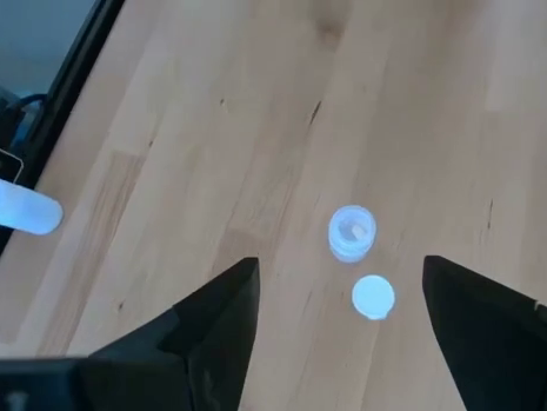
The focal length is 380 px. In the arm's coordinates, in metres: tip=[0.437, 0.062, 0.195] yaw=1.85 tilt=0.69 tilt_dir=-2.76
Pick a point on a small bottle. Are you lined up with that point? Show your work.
Small bottle: pixel (1, 201)
Where the gripper would land if lowered vertically: (349, 314)
Offset right in the image ~ -0.258 m
Offset up in the image ~ 0.078 m
Image right, in the arm's axes = (cos(yaw), sin(yaw)) = (cos(1.85), sin(1.85)) = (-0.276, 0.961)
Image up, in the arm's axes = (-sin(yaw), cos(yaw)) = (-0.961, -0.276)
Move = offset right * image right + offset up * image up = -0.258 * (-0.276, 0.961) + 0.078 * (-0.961, -0.276) = (-0.004, -0.269) m
New position = tip + move = (0.437, 0.062) + (-0.004, -0.269) = (0.433, -0.207) m
Length of the move = sqrt((-0.004)**2 + (-0.269)**2) = 0.269 m
Lined up (within 0.02 m)? 0.269 >= 0.02, so no
